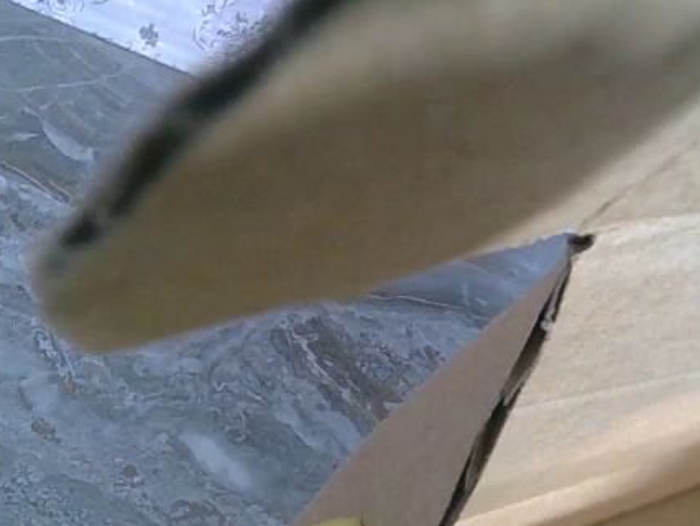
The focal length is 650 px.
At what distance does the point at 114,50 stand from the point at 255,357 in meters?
0.222

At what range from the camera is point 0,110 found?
322 mm

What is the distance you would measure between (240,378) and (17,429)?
9.0cm

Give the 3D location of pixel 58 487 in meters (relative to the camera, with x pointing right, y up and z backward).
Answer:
(-0.101, -0.077, -0.217)

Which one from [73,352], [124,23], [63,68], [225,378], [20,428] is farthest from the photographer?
[124,23]

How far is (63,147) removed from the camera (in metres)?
0.325

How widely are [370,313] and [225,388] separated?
100mm

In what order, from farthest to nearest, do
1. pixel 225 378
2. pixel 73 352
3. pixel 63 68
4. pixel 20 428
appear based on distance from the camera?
1. pixel 63 68
2. pixel 225 378
3. pixel 73 352
4. pixel 20 428

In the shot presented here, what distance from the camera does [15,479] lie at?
212 millimetres

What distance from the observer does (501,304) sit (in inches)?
15.95

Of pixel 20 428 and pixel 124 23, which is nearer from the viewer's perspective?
pixel 20 428

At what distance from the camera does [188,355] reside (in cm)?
27.5

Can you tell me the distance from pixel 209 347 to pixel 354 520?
0.207 meters

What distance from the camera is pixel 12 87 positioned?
336 millimetres

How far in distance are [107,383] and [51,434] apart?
3.0 cm

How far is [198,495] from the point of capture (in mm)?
237

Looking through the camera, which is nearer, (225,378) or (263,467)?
(263,467)

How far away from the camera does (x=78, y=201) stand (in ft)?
1.004

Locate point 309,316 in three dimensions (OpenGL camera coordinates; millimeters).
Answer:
(-20, -27, -324)

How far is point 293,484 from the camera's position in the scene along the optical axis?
258mm

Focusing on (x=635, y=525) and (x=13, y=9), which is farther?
(x=13, y=9)

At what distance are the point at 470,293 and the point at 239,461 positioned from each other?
197mm

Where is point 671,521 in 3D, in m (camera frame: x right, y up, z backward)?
(0.152, -0.122, -0.293)
